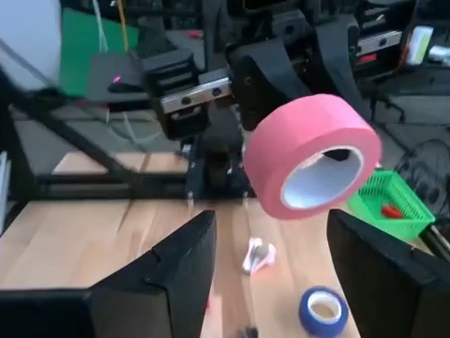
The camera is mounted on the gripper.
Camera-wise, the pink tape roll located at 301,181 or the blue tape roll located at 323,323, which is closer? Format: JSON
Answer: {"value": "pink tape roll"}
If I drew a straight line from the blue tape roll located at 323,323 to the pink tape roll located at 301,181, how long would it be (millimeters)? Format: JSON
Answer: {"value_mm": 295}
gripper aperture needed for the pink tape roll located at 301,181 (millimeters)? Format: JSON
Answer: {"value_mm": 55}
